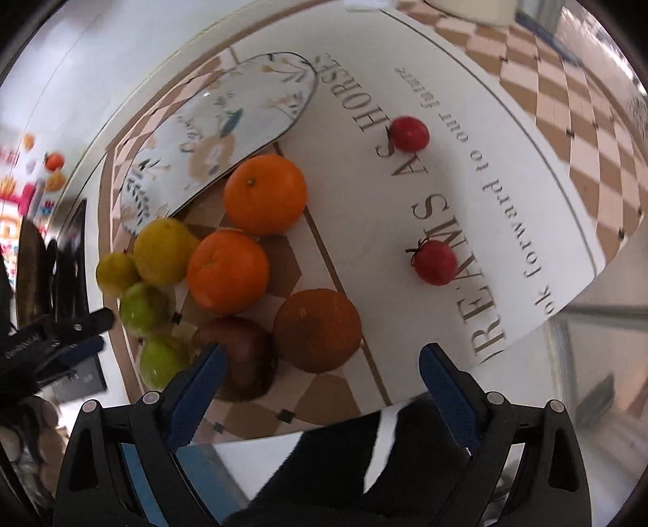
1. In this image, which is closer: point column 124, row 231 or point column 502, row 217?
point column 502, row 217
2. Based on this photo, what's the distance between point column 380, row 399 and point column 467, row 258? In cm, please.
12.4
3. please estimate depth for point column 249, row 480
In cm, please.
101.7
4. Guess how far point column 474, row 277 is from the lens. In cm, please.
15.9
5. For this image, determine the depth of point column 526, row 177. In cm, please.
14.8
